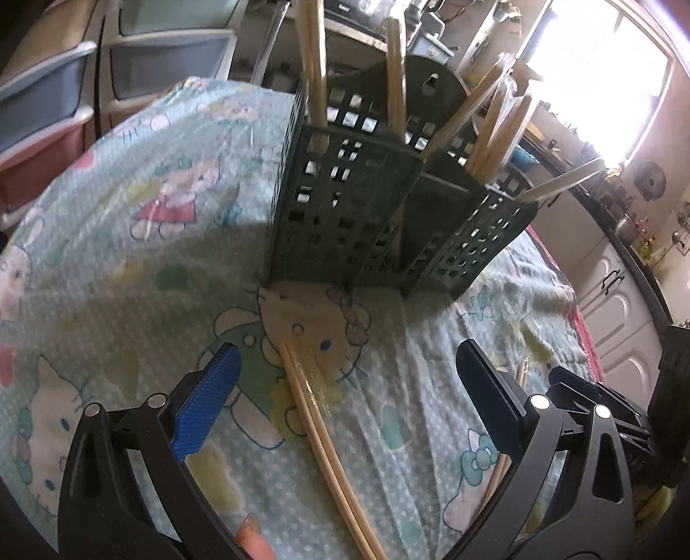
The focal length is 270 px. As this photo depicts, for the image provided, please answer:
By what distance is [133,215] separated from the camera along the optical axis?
0.499 feet

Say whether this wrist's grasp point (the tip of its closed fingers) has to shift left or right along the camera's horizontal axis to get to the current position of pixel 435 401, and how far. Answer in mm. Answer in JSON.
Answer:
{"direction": "right", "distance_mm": 59}

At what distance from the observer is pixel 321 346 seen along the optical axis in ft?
0.495

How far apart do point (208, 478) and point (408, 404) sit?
0.120 metres

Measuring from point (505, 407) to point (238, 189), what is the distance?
23.5 cm

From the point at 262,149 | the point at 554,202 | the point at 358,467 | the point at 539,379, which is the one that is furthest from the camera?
the point at 554,202

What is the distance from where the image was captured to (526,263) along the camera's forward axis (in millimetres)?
343

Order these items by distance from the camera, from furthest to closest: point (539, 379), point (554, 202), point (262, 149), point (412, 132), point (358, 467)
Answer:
point (554, 202), point (262, 149), point (539, 379), point (412, 132), point (358, 467)

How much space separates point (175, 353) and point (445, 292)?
0.687ft

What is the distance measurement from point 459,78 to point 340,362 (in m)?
0.210

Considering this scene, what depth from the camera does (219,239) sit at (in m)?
0.171

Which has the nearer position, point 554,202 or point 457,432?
point 457,432

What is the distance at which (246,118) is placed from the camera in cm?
31.6

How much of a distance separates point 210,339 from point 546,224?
5.222 ft

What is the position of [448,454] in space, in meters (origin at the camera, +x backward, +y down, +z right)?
(-0.129, 0.112, 0.065)

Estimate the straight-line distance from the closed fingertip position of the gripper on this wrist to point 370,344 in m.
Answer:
0.038

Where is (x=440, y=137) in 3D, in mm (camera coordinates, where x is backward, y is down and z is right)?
(-168, -101, 71)

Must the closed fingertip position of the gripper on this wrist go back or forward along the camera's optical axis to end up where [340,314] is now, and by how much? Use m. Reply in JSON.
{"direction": "forward", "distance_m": 0.039}

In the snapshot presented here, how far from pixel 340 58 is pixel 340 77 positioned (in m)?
1.271

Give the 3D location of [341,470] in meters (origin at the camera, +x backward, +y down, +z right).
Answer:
(-0.106, 0.097, -0.001)

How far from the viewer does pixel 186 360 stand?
0.376 ft

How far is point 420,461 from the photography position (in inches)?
4.82

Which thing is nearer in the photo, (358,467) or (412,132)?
(358,467)

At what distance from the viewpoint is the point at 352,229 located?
0.482ft

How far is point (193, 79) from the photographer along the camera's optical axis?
13.53 inches

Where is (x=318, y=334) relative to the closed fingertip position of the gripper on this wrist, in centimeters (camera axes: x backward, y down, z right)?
(-2.4, 0.1, -1.5)

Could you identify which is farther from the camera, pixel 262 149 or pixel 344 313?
pixel 262 149
